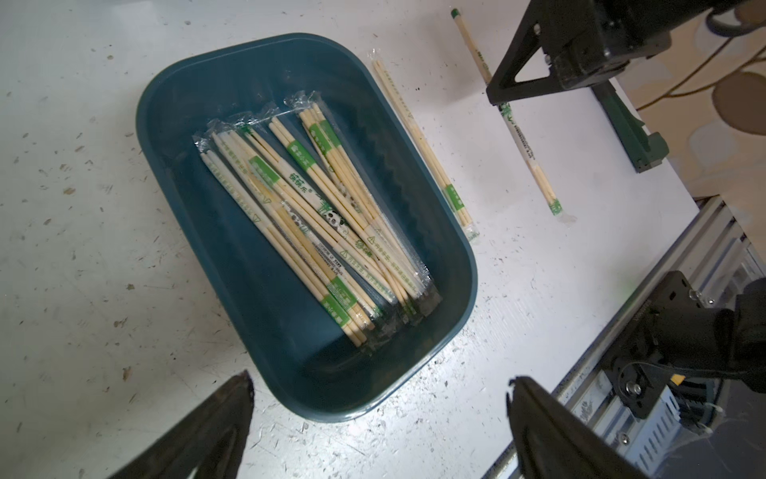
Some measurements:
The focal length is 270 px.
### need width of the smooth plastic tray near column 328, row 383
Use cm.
16

